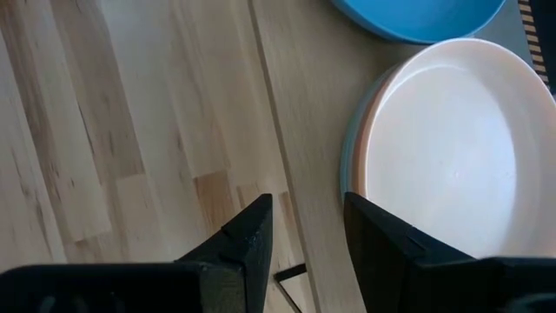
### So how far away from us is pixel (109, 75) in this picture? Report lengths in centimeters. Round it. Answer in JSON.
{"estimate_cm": 29}

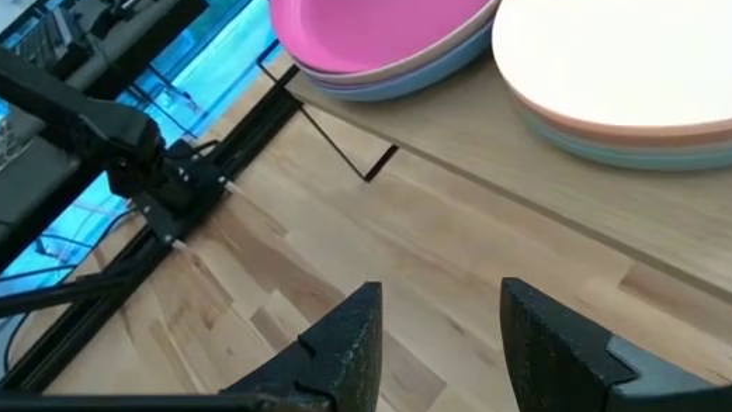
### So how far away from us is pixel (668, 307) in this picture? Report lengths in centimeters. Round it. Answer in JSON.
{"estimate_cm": 30}

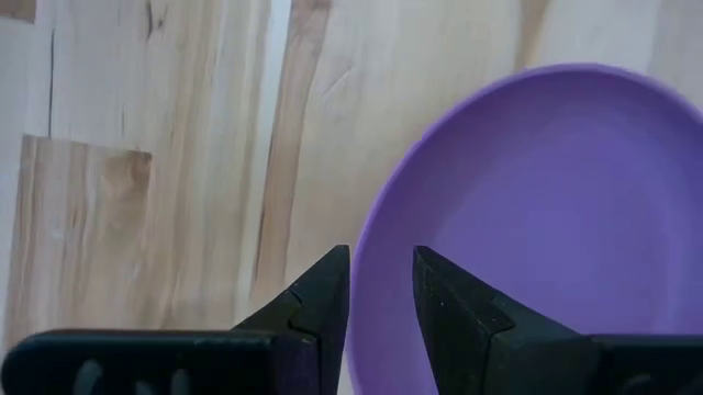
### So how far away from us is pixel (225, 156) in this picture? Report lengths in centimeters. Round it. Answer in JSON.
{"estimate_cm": 15}

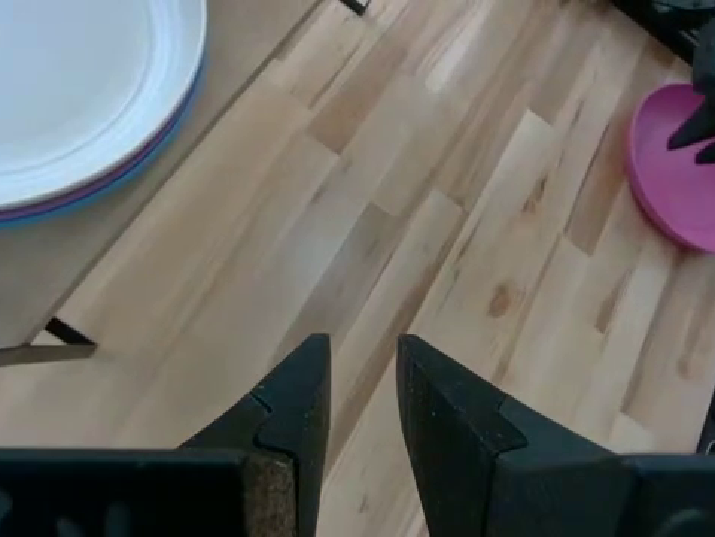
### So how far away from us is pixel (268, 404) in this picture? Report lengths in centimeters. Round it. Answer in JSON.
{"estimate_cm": 7}

